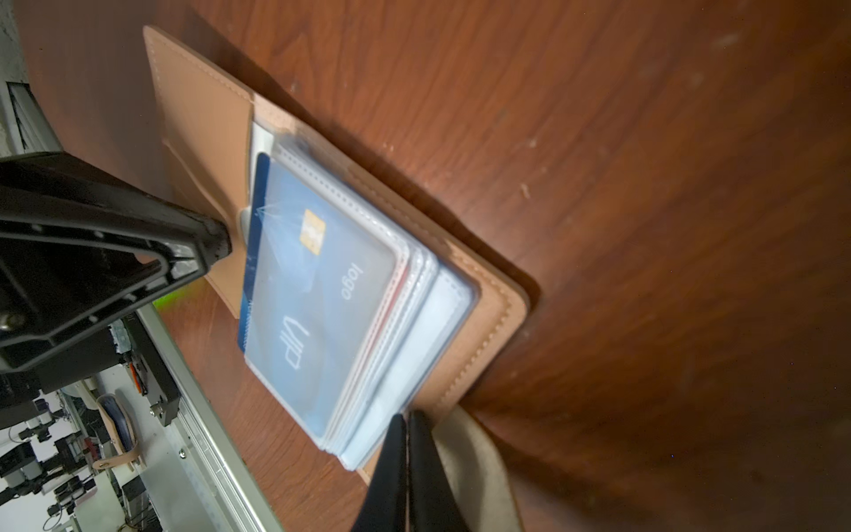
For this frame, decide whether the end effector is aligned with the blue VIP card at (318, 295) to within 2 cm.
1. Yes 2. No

2. No

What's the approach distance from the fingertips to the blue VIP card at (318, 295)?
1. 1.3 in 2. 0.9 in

2. 0.9 in

